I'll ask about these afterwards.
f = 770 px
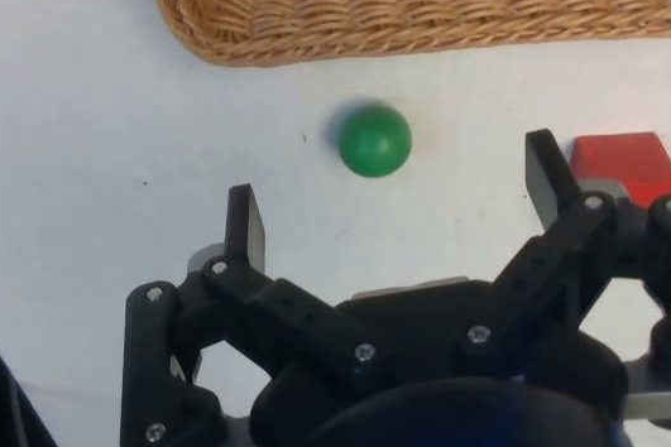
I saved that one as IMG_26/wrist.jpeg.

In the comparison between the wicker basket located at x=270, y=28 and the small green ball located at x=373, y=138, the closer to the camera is the wicker basket.
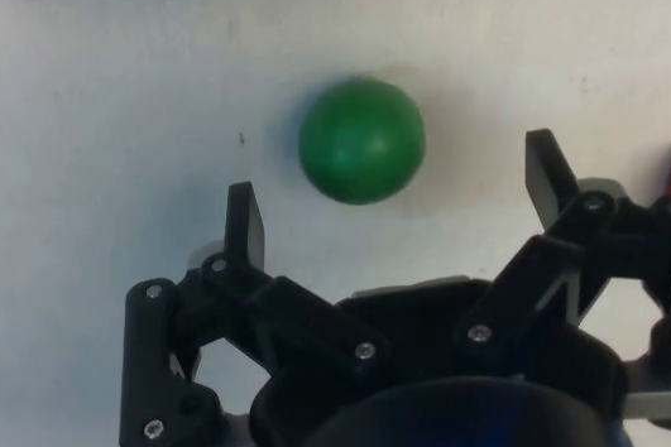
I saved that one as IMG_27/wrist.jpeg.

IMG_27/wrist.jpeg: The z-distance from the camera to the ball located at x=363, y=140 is 0.250 m.
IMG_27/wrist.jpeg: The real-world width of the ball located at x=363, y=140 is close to 0.043 m.
